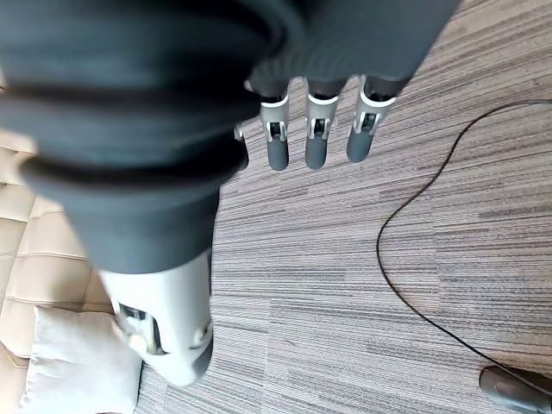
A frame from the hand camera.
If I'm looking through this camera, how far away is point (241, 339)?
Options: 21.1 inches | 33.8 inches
33.8 inches
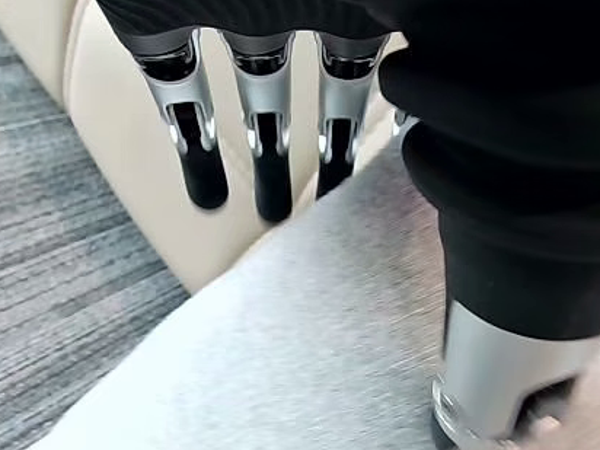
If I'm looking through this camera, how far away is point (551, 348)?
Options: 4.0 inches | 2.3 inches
2.3 inches
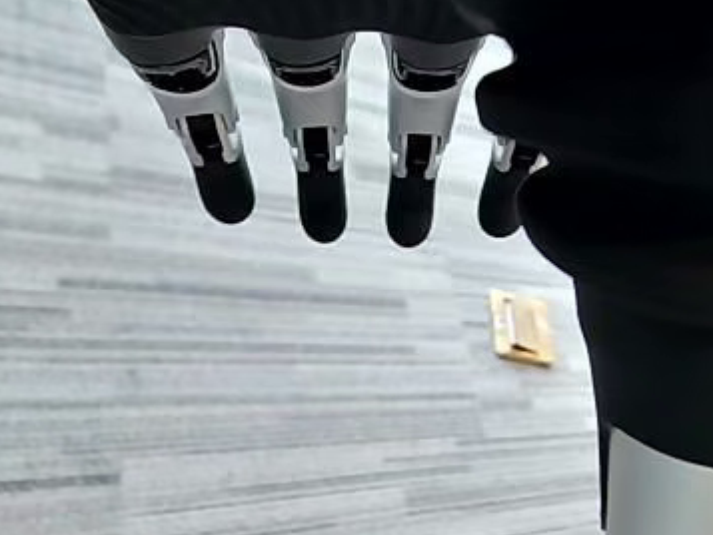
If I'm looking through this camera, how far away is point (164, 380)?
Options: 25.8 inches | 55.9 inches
25.8 inches
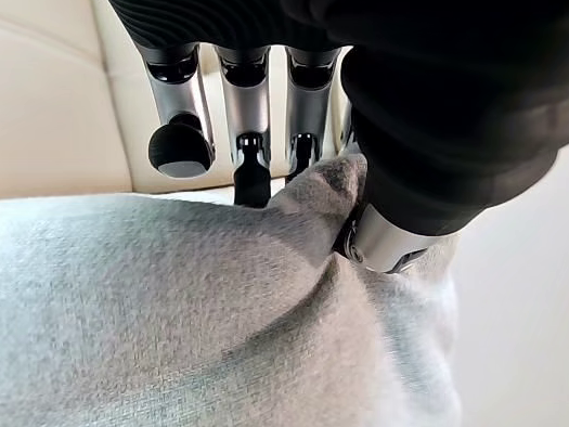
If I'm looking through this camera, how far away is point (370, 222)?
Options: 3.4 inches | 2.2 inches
3.4 inches
